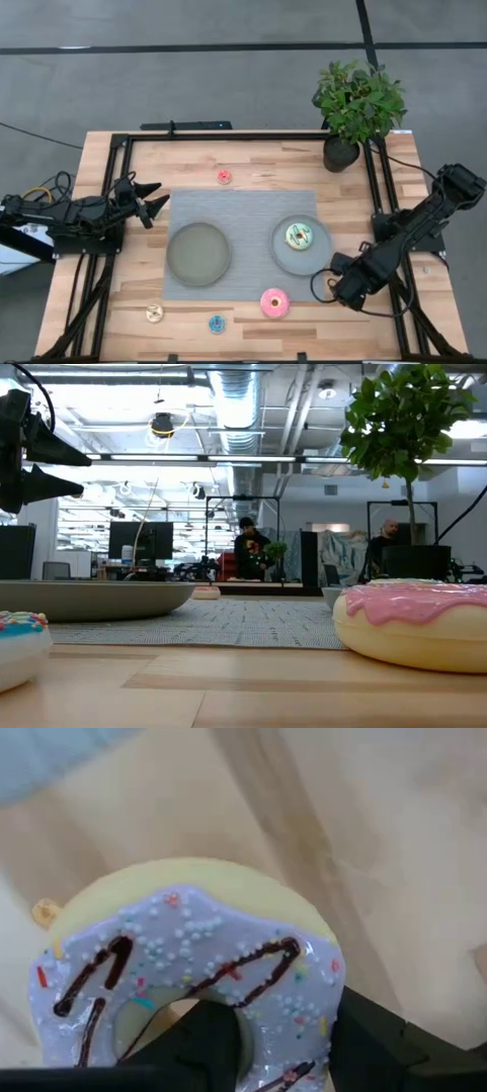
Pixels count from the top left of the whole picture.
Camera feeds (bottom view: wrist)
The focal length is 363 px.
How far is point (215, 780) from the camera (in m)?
0.12
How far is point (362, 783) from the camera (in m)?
0.12
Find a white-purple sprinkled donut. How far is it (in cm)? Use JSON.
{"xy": [183, 976], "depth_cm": 7.7}
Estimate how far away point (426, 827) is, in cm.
13.3
